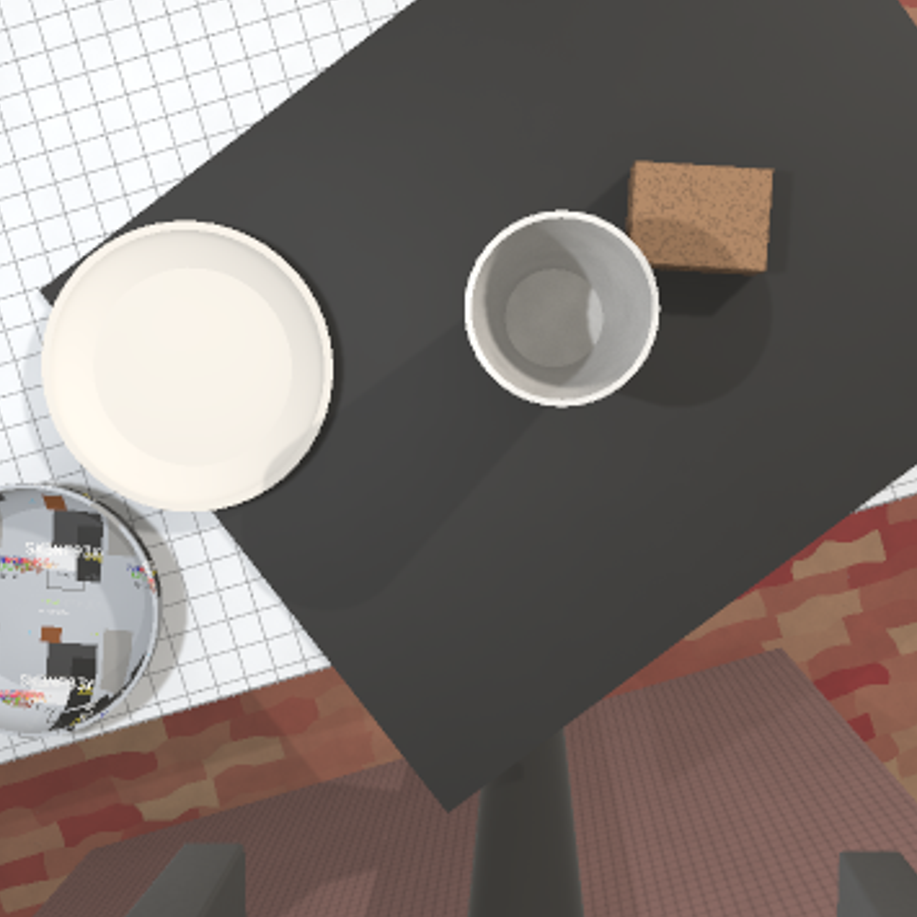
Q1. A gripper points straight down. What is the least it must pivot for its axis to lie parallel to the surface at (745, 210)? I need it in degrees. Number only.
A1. 90

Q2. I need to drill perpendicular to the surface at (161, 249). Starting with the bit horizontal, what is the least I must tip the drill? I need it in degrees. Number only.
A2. 68

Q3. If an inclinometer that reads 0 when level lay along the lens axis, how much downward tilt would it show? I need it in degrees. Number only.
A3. 82

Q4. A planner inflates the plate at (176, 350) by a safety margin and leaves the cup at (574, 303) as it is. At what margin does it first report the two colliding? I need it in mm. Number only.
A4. 92

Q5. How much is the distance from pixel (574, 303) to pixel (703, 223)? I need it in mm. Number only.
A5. 82

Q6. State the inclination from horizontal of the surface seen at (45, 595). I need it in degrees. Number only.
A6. 0

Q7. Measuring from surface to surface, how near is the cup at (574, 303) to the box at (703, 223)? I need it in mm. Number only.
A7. 15

